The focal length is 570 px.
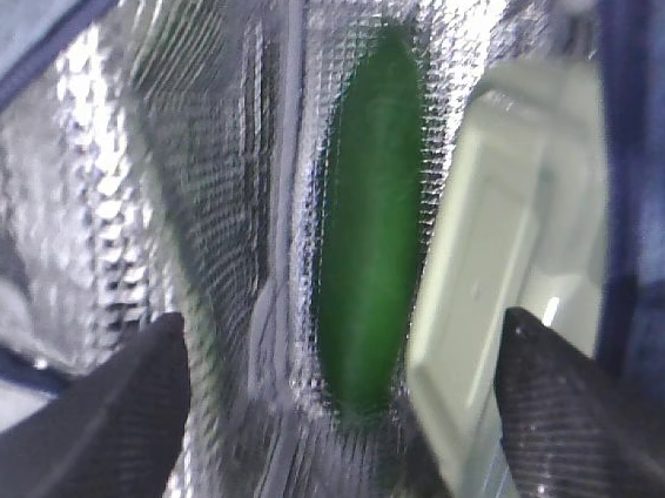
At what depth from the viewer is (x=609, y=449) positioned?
7.4 cm

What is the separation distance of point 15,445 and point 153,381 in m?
0.026

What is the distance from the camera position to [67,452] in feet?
0.236

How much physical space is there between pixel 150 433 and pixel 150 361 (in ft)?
0.040

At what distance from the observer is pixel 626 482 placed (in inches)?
2.73

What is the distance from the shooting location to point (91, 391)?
8.7 cm

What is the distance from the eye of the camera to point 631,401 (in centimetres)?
8.4

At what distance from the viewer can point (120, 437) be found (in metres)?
0.086

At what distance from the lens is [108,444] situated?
8.2cm

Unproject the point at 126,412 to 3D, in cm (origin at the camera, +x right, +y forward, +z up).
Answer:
(-3.0, 8.7, -2.4)

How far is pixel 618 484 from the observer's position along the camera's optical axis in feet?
0.233

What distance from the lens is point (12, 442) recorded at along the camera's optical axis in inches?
2.94

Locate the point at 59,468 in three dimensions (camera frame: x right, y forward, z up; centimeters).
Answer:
(-3.1, 6.9, -2.5)

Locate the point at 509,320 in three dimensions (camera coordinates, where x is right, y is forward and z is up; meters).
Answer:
(0.034, 0.111, -0.014)
